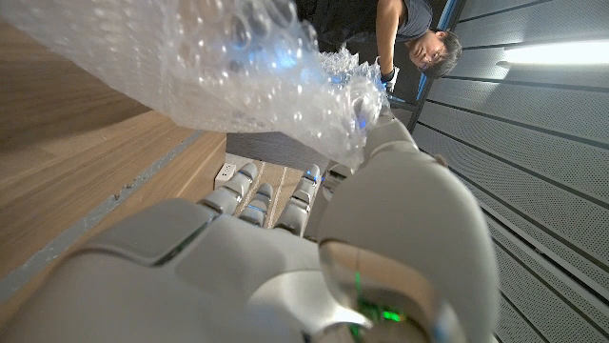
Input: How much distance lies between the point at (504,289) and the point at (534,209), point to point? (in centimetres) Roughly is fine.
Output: 44 cm
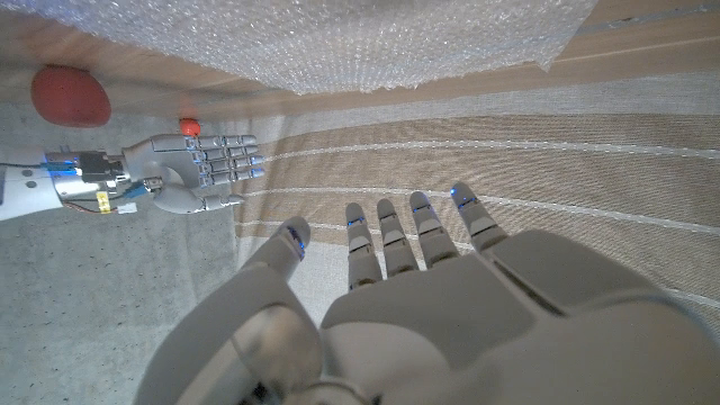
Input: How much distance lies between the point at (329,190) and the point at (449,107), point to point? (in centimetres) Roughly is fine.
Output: 39 cm
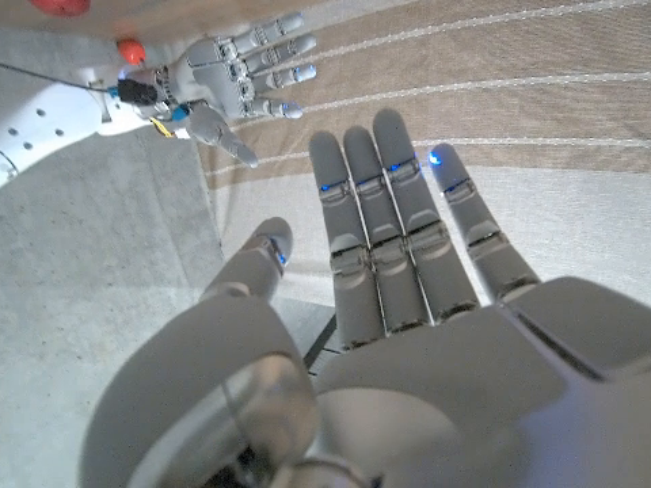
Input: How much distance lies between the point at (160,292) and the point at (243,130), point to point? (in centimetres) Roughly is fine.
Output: 57 cm
